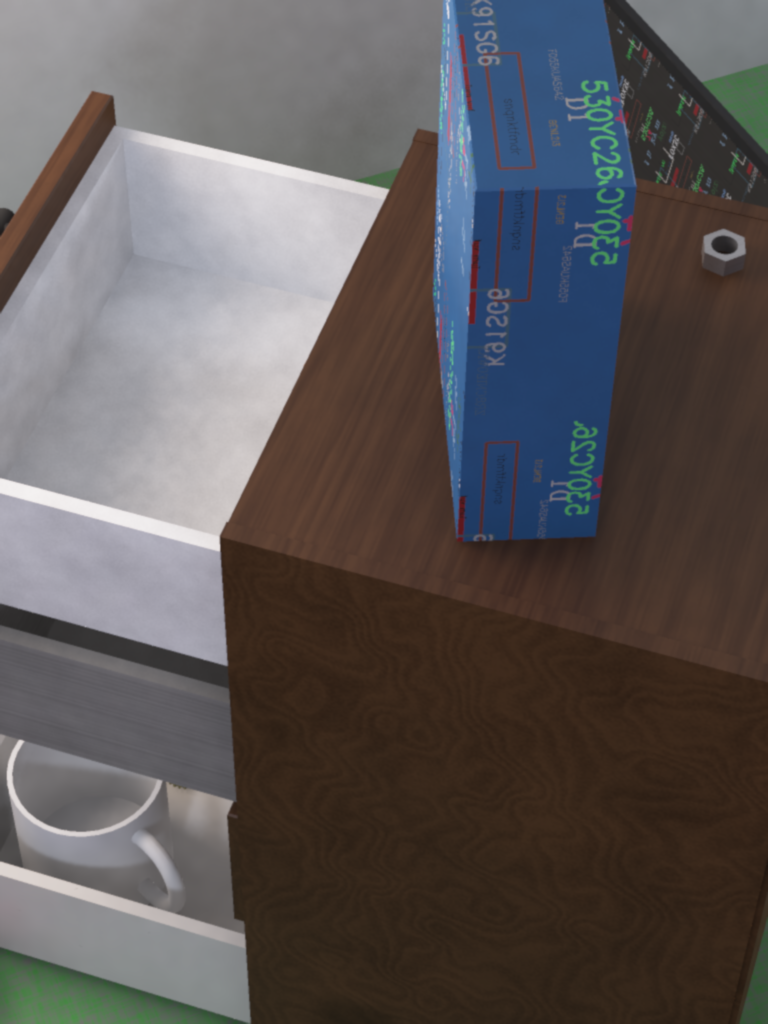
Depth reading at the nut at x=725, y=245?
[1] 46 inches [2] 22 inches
[1]
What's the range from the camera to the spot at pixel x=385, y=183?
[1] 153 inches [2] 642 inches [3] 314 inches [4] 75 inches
[4]
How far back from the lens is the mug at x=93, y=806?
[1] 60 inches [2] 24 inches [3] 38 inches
[1]
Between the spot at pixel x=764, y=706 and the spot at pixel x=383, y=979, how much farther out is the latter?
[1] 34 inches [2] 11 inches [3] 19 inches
[2]
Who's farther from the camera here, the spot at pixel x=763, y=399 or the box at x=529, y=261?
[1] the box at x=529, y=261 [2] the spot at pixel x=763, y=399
[2]
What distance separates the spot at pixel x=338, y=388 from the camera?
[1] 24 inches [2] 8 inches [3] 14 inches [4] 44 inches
[4]
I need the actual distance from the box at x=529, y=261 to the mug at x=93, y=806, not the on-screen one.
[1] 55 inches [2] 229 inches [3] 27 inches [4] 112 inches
[3]
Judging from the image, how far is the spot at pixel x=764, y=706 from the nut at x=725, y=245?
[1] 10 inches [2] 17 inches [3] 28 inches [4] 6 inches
[1]
